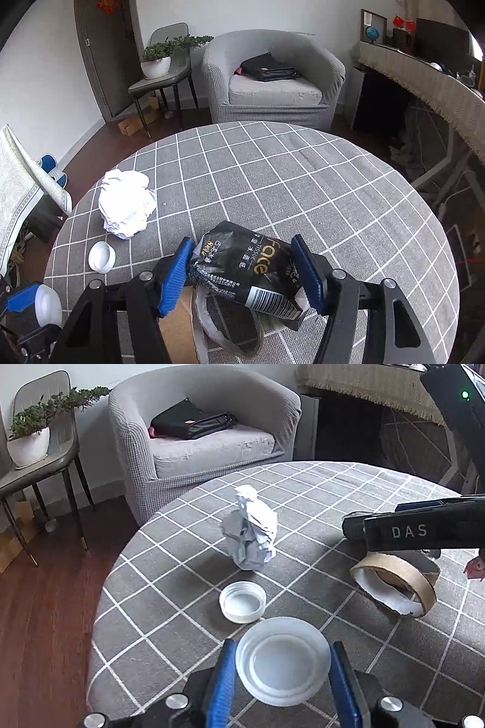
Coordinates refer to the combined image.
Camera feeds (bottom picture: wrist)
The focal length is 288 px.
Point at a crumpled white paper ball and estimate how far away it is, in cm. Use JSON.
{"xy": [251, 535], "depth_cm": 19.6}
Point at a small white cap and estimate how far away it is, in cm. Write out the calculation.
Location: (242, 601)
Endpoints: (219, 602), (266, 602)
Apparent size = 266 - 219 = 47 px
Actual size: about 3.2 cm
Depth = focal length * actual size / apparent size = 288 * 3.2 / 47 = 19.6 cm
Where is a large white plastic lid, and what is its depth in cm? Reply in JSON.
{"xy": [283, 661], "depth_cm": 12.0}
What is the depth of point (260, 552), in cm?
20.0
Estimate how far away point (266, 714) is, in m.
0.141
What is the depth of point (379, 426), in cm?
149.9
